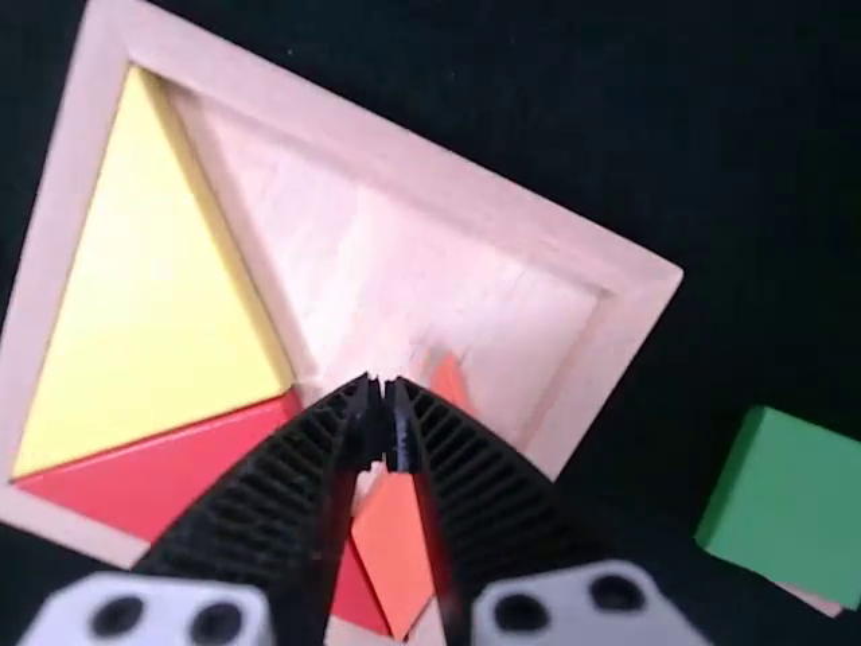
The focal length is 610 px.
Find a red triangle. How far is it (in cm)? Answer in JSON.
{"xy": [162, 464], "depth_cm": 13.8}
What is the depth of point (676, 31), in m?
0.12
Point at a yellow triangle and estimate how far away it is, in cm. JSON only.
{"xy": [150, 311], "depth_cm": 13.2}
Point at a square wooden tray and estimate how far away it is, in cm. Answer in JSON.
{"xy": [404, 150], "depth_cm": 12.3}
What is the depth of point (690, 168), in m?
0.13
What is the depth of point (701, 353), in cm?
13.7
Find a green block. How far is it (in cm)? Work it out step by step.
Location: (780, 506)
Endpoints: (771, 581), (835, 432)
Span in pixels = sqrt((835 - 771)^2 + (581 - 432)^2) = 162 px
Physical span ≈ 3.5 cm
Depth = focal length * physical span / span in pixels = 610 * 3.5 / 162 = 13.2 cm
